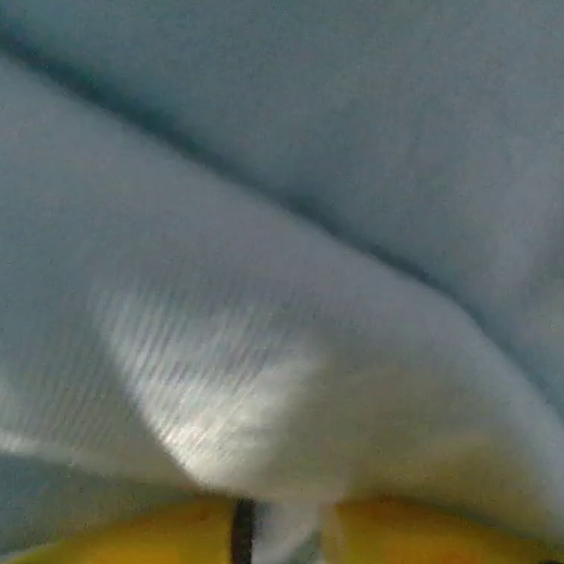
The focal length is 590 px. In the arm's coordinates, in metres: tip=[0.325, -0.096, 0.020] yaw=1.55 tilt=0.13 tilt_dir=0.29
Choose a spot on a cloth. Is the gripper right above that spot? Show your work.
Cloth: pixel (293, 221)
Spot straight below the gripper: (285, 506)
Error right in the image ≈ 0.001 m
Error up in the image ≈ 0.052 m
Image right, in the arm's axes = (cos(yaw), sin(yaw)) = (cos(1.55), sin(1.55)) = (0.021, 1.000)
Image up, in the arm's axes = (-sin(yaw), cos(yaw)) = (-1.000, 0.021)
Move = error right * image right + error up * image up = 0.001 * (0.021, 1.000) + 0.052 * (-1.000, 0.021) = (-0.052, 0.002) m
Target = tip + move = (0.325, -0.096) + (-0.052, 0.002) = (0.273, -0.094) m
Distance to move = sqrt((-0.052)^2 + 0.002^2) = 0.052 m
Lined up (within 0.02 m)? 0.052 >= 0.02, so no
